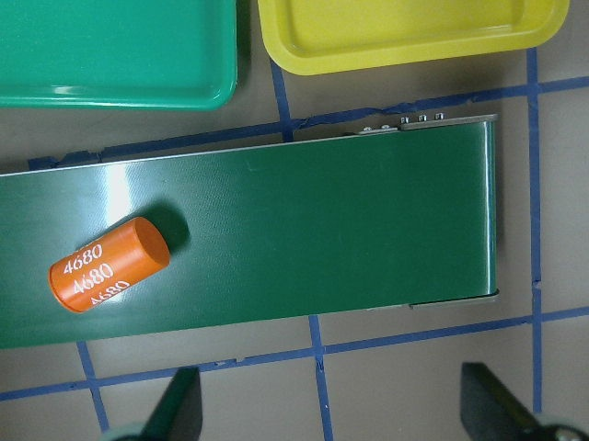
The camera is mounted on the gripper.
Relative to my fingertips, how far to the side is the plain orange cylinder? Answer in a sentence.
The horizontal offset in the image from the tool tip to the plain orange cylinder is 14.2 centimeters left.
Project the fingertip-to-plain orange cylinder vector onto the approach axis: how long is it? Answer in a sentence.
The gripper's remaining advance to be level with the plain orange cylinder is 17.5 centimeters.
